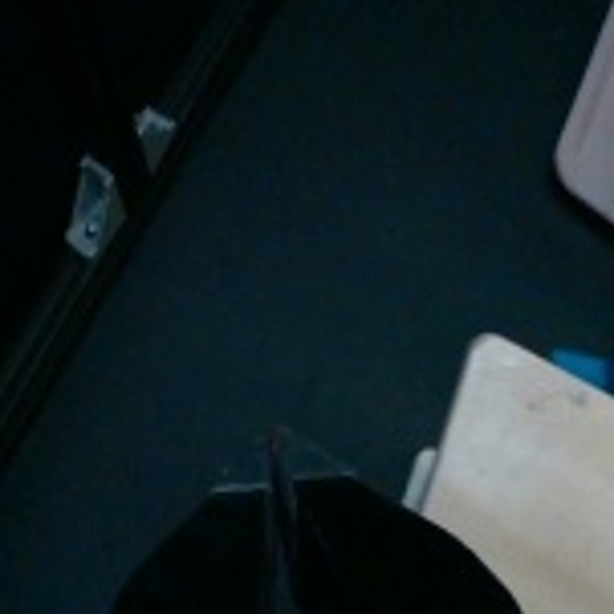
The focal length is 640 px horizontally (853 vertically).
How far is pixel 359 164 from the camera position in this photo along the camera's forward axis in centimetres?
35.3

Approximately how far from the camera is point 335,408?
1.030 ft

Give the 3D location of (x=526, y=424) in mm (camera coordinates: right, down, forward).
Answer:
(68, 28, 200)

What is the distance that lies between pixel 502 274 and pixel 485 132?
0.063m

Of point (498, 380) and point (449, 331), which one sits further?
point (449, 331)

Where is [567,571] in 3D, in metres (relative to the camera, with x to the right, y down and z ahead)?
(0.076, 0.058, 0.187)

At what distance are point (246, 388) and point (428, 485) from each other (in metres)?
0.140

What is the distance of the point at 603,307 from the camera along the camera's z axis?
1.071 feet

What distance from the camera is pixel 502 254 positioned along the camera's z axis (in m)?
0.337

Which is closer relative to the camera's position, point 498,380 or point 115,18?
point 498,380

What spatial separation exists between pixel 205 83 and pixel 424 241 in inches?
5.20

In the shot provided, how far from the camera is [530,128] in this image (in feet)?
1.168

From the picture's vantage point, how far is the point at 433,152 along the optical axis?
35.3cm

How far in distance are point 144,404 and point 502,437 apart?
18.3 cm

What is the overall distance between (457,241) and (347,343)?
0.071 meters

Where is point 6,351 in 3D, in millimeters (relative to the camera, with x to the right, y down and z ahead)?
(-148, 16, 302)

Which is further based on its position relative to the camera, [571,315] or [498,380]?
[571,315]

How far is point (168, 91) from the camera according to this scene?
1.104 feet

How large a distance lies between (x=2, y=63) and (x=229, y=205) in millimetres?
133

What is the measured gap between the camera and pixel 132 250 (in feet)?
1.106

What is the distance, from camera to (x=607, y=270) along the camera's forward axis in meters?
0.332
